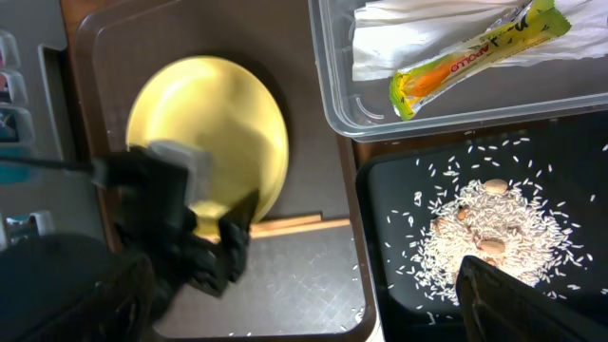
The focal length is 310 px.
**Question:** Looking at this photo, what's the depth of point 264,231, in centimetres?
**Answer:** Looks like 32.6 cm.

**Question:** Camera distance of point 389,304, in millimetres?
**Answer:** About 300 mm from the camera.

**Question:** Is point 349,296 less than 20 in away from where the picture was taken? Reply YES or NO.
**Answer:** YES

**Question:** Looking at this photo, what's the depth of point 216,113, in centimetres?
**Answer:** Close to 32.8 cm.

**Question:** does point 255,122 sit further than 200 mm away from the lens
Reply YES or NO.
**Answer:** YES

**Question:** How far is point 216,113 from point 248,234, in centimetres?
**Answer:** Roughly 13.9 cm in a straight line.

